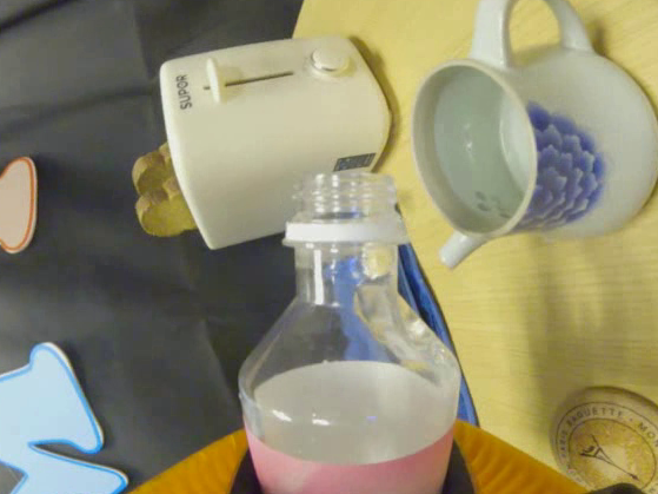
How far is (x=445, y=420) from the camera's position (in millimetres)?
85

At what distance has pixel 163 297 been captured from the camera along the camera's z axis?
1.368ft

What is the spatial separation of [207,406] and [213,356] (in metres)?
0.074

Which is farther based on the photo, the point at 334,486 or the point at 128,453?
the point at 128,453

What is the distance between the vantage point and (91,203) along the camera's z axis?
0.404 meters

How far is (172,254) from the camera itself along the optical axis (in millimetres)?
429

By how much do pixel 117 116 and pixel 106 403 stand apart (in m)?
0.405

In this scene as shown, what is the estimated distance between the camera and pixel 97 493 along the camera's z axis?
339 millimetres

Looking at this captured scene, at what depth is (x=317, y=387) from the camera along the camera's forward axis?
8.4 cm

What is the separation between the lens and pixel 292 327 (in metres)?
0.095

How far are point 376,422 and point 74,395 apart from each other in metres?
0.473

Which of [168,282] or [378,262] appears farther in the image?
[168,282]

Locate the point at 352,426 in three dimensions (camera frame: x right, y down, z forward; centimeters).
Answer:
(0.5, 4.7, 7.9)

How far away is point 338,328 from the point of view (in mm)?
90

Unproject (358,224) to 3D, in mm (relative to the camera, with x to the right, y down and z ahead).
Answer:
(7, -6, 89)

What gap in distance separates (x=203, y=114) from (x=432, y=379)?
0.889 feet

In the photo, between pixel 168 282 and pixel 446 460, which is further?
pixel 168 282

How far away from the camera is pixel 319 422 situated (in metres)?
0.080

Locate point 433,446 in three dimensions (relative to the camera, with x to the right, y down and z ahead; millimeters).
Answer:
(27, 59, 83)

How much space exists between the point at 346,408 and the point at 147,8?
0.503 m

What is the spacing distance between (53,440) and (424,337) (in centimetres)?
53.9
